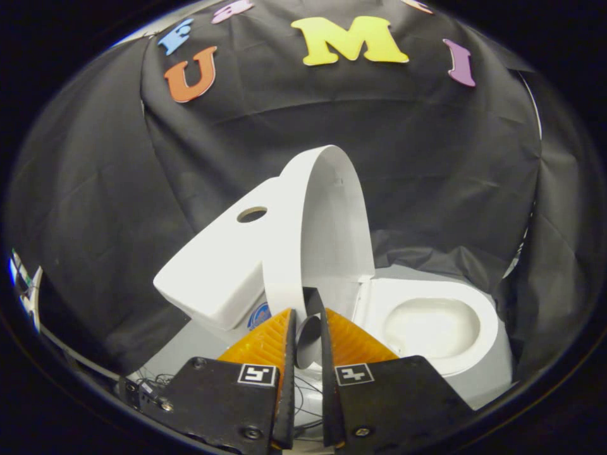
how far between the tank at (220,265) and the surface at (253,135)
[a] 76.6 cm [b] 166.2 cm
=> [a] 76.6 cm
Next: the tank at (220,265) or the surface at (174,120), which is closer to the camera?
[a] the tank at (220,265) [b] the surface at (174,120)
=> [a] the tank at (220,265)
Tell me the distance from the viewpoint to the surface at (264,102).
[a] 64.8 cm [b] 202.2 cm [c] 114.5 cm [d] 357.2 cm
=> [a] 64.8 cm
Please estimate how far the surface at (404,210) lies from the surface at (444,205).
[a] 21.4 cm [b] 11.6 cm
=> [a] 21.4 cm
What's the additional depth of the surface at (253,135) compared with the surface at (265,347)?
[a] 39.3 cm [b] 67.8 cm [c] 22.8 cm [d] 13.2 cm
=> [b] 67.8 cm
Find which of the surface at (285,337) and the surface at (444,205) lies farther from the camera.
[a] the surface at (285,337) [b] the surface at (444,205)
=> [b] the surface at (444,205)
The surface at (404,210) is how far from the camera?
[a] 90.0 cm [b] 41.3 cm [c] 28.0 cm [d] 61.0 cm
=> [a] 90.0 cm
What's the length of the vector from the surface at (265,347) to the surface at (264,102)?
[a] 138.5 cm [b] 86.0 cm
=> [b] 86.0 cm
